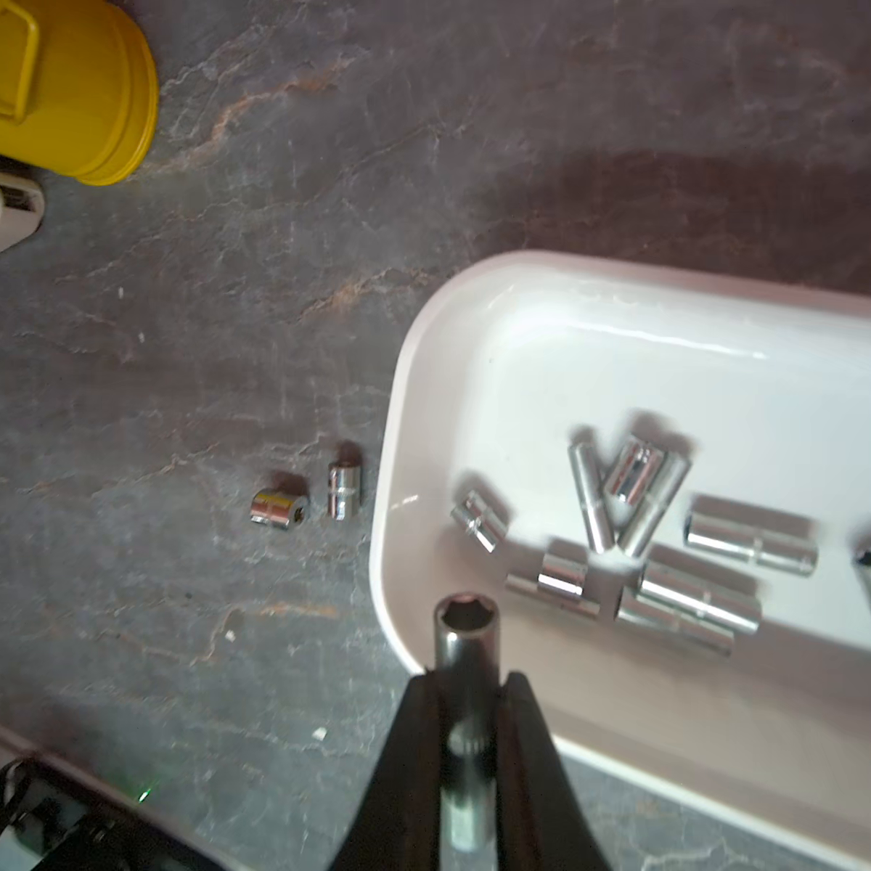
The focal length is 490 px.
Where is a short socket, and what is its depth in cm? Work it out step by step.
Location: (278, 509)
Edges: (251, 503), (304, 515)
Apparent span = sqrt((304 - 251)**2 + (515 - 503)**2) = 54 px
Real span ~ 3.1 cm
Depth = focal length * real span / apparent span = 490 * 3.1 / 54 = 28.1 cm
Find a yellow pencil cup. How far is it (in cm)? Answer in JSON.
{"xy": [31, 80], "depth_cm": 23.2}
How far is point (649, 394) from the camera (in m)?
0.219
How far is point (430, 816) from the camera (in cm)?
6.6
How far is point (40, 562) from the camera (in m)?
0.373
